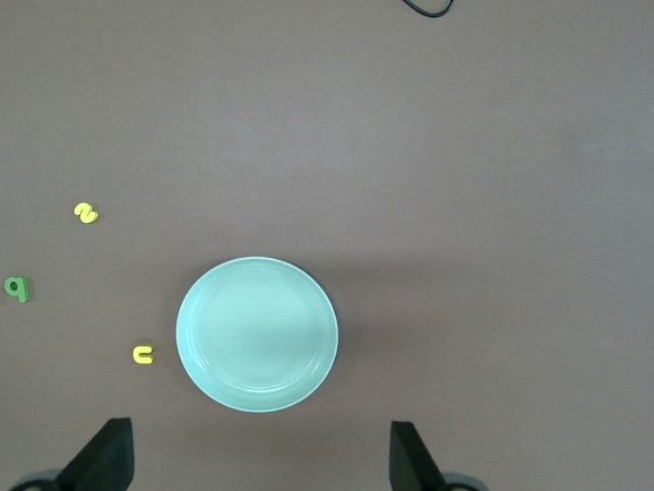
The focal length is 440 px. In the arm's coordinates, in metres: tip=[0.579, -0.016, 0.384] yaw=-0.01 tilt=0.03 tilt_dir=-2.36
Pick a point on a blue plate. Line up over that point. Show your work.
Blue plate: pixel (255, 322)
Spot straight below the gripper: (289, 279)
Offset right in the picture ≈ -0.044 m
Offset up in the picture ≈ -0.056 m
Picture right, in the arm's axes = (cos(yaw), sin(yaw)) = (cos(-0.01), sin(-0.01)) = (1.000, -0.010)
Picture up, in the arm's axes = (-sin(yaw), cos(yaw)) = (0.010, 1.000)
Move = offset right × picture right + offset up × picture up = -0.044 × (1.000, -0.010) + (-0.056) × (0.010, 1.000) = (-0.045, -0.056) m
New position = tip + move = (0.579, -0.016) + (-0.045, -0.056) = (0.534, -0.072) m
Length of the move = √((-0.045)² + (-0.056)²) = 0.072 m
Lined up to begin with (within 0.02 m)? 0.072 ≥ 0.02, so no
